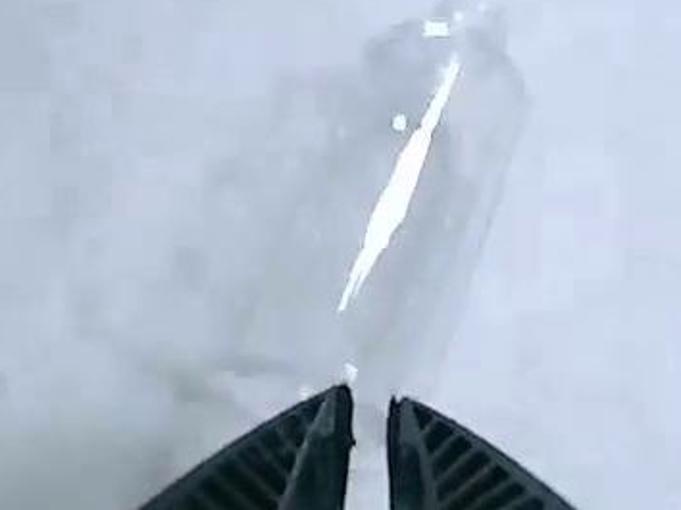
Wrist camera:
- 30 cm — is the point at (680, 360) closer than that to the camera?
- Yes
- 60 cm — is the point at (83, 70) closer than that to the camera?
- Yes
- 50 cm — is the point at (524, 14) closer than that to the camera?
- Yes
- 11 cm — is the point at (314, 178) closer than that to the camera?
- No
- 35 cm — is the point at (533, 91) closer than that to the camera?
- Yes
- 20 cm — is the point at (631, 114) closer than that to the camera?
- No
